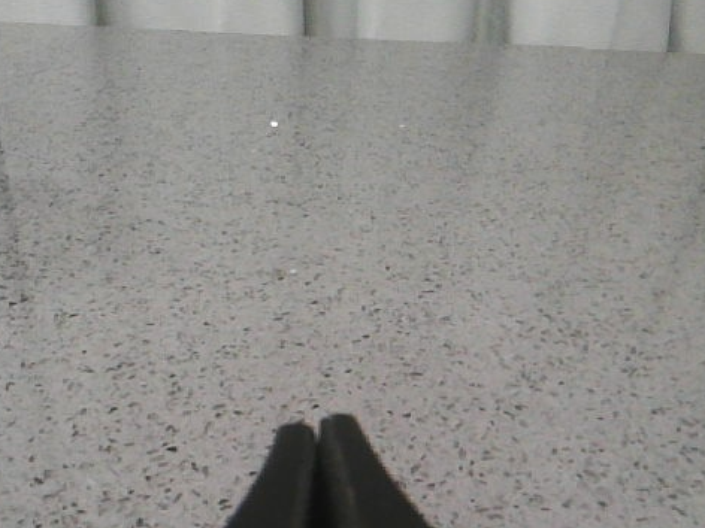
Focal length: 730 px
the spot at [650, 30] depth estimate (inches) = 23.7
the spot at [438, 308] depth estimate (inches) = 10.3
the spot at [109, 516] depth estimate (inches) = 6.9
the spot at [251, 412] depth estimate (inches) = 8.3
the spot at [680, 373] depth estimate (inches) = 9.4
the spot at [156, 434] depth estimate (inches) = 7.9
